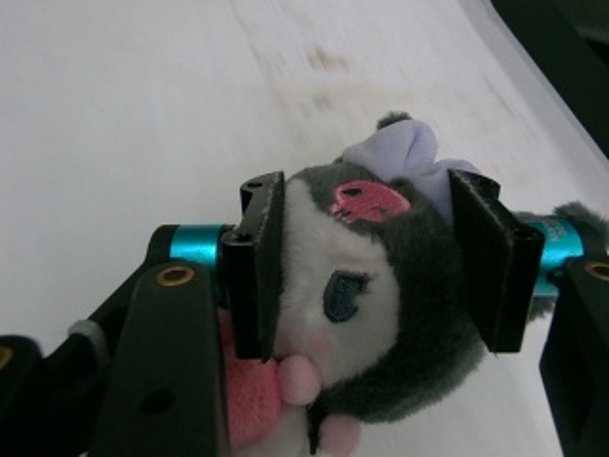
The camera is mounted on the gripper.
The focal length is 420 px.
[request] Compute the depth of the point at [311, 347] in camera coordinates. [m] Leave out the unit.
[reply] 0.091
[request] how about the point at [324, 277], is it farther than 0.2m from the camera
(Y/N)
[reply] N
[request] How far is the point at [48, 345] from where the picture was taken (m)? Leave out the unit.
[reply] 0.143
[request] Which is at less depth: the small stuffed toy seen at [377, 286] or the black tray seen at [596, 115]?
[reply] small stuffed toy
